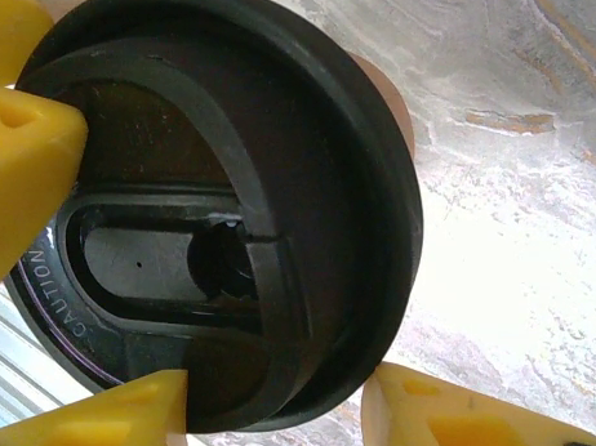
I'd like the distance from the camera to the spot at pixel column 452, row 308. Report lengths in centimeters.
17.9 centimeters
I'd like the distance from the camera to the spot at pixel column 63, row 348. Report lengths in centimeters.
10.1 centimeters
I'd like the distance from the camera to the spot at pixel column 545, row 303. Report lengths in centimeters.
16.7 centimeters
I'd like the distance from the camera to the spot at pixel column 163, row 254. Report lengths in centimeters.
7.9 centimeters
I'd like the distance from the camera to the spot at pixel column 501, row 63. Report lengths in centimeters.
14.8 centimeters
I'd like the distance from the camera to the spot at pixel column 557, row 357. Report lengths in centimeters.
17.2 centimeters
